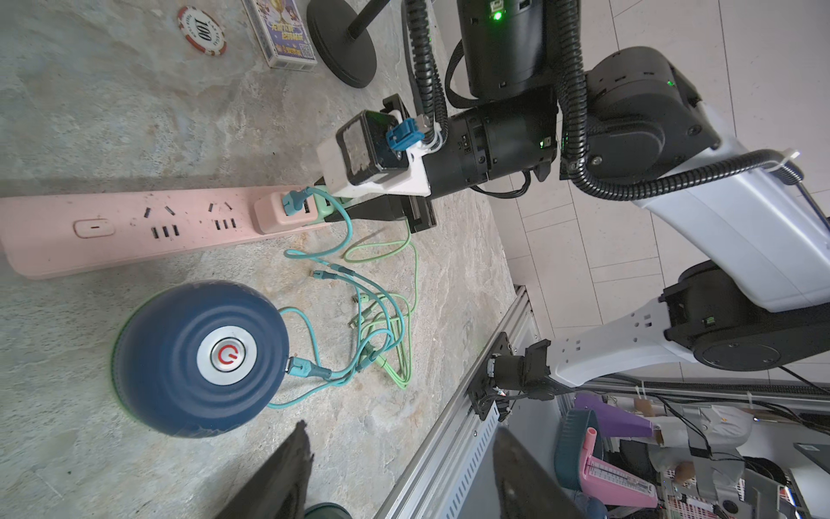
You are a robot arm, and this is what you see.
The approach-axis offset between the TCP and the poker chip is 28.5 centimetres.
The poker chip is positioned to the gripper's left.
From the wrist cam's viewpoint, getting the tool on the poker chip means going up.
